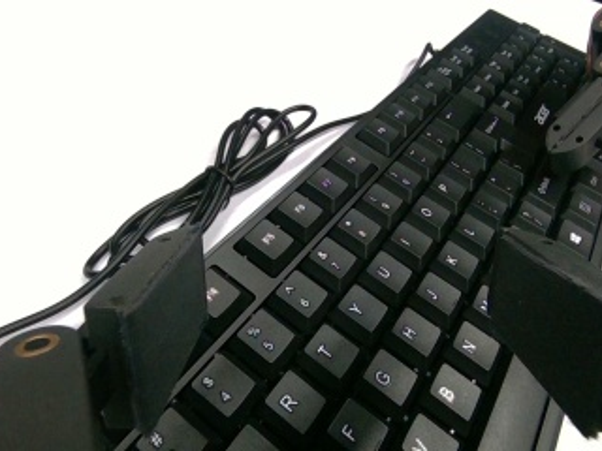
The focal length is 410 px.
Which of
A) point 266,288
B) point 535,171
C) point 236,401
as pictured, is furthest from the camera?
point 535,171

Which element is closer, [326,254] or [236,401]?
[236,401]

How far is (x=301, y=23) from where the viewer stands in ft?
0.968

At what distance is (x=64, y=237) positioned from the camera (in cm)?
16.2

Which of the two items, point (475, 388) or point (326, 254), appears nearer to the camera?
point (475, 388)

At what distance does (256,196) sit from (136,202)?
5.2 cm

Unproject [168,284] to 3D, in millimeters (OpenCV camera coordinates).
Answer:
(-25, 11, 77)

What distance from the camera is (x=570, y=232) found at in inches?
6.94

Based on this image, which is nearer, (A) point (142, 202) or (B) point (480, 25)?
(A) point (142, 202)

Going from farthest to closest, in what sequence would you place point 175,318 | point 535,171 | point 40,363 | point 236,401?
point 535,171 > point 236,401 > point 175,318 > point 40,363

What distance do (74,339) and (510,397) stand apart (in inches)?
4.98

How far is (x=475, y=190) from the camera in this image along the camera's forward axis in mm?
187

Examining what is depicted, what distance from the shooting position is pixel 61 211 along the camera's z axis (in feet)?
0.556

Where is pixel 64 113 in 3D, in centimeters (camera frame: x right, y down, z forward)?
(-11.8, -5.6, 20.5)

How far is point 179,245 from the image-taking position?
8.4 centimetres

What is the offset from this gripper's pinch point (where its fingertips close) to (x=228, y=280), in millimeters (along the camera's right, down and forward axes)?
(-37, 12, 25)

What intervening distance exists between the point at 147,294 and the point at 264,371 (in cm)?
6.4

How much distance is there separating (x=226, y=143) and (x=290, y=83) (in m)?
0.078

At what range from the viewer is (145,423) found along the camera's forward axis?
0.070 metres

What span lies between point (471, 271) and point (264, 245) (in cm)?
7.9

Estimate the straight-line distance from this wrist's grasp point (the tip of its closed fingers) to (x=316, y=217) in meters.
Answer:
0.047

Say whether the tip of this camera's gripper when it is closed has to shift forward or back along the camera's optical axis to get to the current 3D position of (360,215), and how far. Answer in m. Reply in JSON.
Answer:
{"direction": "forward", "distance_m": 0.049}

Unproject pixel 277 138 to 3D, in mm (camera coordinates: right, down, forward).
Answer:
(-12, -46, 214)

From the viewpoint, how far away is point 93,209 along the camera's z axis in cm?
17.2

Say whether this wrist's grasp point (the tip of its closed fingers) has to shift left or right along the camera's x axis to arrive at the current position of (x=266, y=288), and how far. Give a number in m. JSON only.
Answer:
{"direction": "left", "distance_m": 0.025}

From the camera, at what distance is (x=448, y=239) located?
16.4 centimetres

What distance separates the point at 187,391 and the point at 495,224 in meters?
0.137
